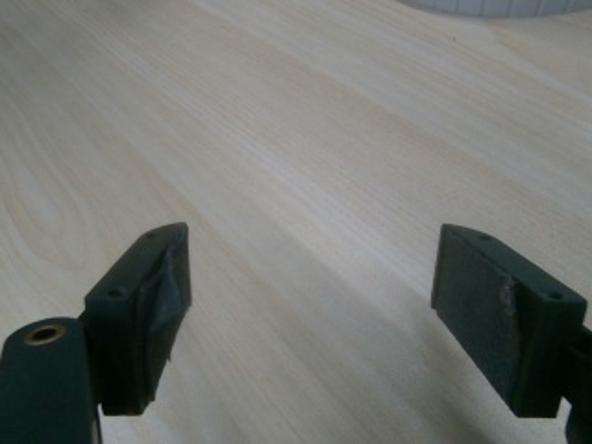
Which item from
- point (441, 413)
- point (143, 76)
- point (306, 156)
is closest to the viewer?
point (441, 413)

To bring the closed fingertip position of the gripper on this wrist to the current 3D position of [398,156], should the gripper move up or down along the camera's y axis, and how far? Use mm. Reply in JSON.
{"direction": "up", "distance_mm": 31}

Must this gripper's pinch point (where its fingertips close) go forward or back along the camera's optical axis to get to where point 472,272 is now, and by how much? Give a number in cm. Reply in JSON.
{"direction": "back", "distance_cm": 2.7}

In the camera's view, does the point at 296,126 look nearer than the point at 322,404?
No

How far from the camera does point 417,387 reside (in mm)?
114

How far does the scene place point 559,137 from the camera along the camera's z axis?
0.142 m

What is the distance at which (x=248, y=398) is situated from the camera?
120mm

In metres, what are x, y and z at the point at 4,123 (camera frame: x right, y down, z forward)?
(-0.156, -0.053, 0.205)

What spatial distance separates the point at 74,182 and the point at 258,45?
107 millimetres

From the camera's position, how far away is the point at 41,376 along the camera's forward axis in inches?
2.06

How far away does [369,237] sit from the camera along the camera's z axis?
13.8 centimetres

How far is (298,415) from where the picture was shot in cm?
11.6

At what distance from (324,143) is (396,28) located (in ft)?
0.225

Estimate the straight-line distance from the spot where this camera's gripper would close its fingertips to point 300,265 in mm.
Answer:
26

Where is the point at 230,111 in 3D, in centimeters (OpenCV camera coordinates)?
(-2.9, -4.9, 17.7)

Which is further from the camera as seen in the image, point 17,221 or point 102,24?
point 102,24

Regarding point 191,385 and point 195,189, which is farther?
point 195,189

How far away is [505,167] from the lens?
0.461 feet

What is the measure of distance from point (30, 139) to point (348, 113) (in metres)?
0.158

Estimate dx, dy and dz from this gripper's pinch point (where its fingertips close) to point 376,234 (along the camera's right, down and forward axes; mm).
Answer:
(24, -2, 25)

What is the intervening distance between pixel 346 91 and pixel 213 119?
59 mm

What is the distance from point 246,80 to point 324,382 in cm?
13.4

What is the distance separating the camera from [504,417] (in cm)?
10.8

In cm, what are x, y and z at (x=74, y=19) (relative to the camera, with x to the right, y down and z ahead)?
(-13.7, -12.5, 24.0)

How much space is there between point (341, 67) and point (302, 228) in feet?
0.259

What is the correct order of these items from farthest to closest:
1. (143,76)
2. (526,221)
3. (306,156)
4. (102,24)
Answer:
(102,24) > (143,76) > (306,156) > (526,221)

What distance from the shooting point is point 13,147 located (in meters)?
0.195
